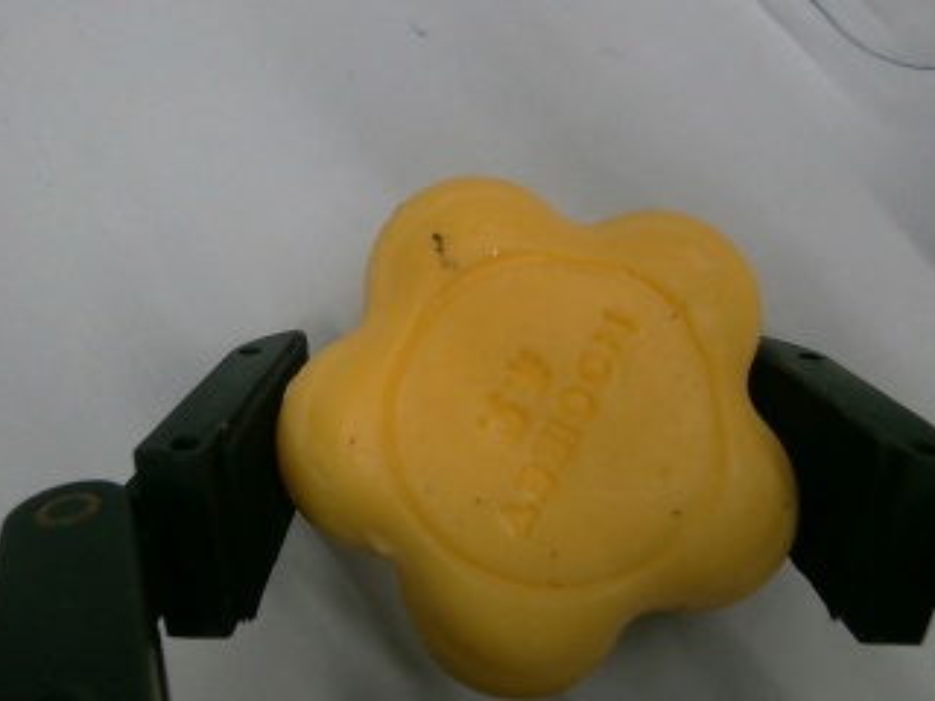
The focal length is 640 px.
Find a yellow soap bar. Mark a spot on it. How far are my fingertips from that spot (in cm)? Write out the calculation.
Where the fingertips would meet: pixel (513, 399), depth: about 11.2 cm
Yellow soap bar: pixel (530, 445), depth: about 6.3 cm
Forward = object depth - fingertip depth = 6.3 - 11.2 = -4.9 cm
Right of the fingertips: about -0.2 cm
Down from the fingertips: about 0.1 cm
Distance = sqrt(forward^2 + right^2 + down^2) = sqrt((-4.9)^2 + (-0.2)^2 + 0.1^2) = 4.9 cm
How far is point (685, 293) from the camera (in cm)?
6.6
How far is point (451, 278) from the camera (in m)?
0.067
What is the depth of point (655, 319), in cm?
6.5
